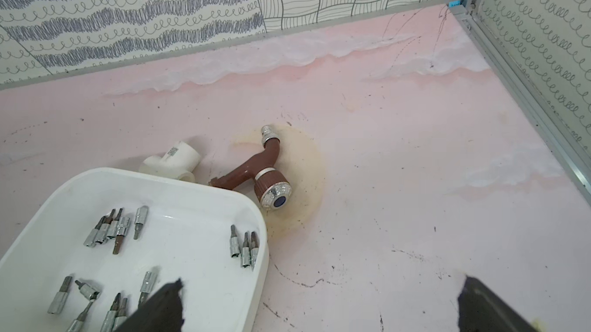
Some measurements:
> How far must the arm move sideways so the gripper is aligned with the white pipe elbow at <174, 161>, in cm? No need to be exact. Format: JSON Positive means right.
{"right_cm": -18}
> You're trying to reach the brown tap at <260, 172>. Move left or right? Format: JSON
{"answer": "left"}
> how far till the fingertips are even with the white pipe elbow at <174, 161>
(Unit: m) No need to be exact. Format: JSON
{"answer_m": 0.24}
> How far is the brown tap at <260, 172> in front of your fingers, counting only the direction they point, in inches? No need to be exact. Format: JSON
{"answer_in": 9}
